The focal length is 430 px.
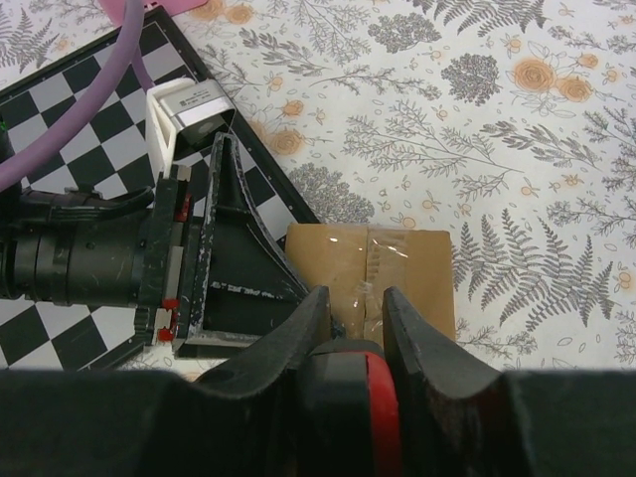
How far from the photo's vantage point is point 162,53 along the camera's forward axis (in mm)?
450

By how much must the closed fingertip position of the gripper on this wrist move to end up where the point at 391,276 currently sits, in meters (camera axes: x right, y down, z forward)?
(0.027, 0.001, 0.089)

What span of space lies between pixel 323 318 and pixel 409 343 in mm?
38

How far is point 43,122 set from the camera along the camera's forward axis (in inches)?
17.25

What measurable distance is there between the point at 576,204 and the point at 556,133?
0.072 metres

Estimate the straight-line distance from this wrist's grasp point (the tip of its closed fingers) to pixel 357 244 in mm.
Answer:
97

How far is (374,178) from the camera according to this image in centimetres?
39.0

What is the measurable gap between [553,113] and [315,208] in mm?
242

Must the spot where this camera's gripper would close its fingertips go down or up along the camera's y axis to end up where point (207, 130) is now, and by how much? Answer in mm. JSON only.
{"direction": "up", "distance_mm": 86}

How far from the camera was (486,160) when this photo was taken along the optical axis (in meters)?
0.380

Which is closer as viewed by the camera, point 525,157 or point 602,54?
point 525,157

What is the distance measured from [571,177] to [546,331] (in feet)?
0.467

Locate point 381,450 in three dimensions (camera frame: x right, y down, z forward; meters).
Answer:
(0.012, 0.041, 0.081)

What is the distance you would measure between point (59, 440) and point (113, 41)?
523mm

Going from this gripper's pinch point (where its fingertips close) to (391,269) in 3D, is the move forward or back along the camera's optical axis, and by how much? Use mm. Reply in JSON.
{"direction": "forward", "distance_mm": 89}

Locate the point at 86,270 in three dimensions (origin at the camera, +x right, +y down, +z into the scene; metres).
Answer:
(-0.110, 0.016, 0.217)

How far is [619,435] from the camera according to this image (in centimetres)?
2.8

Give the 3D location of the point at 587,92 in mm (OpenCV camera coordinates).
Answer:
(260, -140, 389)

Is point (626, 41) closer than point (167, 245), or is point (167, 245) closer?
point (167, 245)

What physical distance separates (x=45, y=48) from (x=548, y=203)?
55.1 centimetres

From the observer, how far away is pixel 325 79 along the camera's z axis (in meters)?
0.436

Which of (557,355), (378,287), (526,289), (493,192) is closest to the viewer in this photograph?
(378,287)

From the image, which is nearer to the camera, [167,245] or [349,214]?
[167,245]

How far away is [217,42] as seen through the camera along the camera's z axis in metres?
0.473

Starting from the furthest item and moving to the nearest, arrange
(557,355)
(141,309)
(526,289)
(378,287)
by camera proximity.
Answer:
(526,289)
(557,355)
(378,287)
(141,309)

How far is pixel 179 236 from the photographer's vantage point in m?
0.223

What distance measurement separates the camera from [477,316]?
0.334m
